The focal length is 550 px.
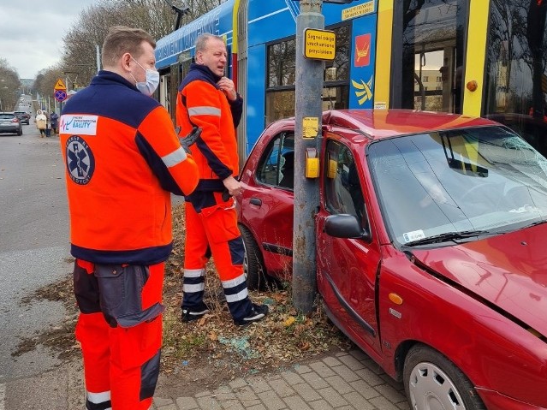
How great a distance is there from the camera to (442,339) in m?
2.42

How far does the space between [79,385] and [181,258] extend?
8.93 feet

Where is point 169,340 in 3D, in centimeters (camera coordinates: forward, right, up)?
(393, -74, -96)

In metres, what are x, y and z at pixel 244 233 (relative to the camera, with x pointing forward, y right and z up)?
(4.99, -0.26, -0.26)

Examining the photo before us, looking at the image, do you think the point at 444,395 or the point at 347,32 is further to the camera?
the point at 347,32

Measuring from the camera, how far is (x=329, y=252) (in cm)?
365

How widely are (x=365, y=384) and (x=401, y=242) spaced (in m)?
1.02

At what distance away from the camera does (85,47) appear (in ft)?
139

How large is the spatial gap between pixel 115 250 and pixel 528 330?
5.89ft

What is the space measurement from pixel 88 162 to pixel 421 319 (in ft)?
5.55

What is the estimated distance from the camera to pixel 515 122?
4.42 metres

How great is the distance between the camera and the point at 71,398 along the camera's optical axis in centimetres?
342

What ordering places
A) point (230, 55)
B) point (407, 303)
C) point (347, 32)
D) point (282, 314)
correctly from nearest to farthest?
1. point (407, 303)
2. point (282, 314)
3. point (347, 32)
4. point (230, 55)

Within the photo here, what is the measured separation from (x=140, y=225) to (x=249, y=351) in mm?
1640

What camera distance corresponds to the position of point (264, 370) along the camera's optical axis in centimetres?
363

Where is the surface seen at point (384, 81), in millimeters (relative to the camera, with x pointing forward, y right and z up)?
(5683, 1169, 1295)

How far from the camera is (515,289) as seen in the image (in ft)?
7.62

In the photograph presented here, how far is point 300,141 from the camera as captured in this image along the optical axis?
407cm

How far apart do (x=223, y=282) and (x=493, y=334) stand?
7.66 feet

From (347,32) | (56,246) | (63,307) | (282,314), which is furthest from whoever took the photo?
(56,246)

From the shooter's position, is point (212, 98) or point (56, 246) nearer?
point (212, 98)

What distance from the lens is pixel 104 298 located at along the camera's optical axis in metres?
2.56

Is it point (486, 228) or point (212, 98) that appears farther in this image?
point (212, 98)
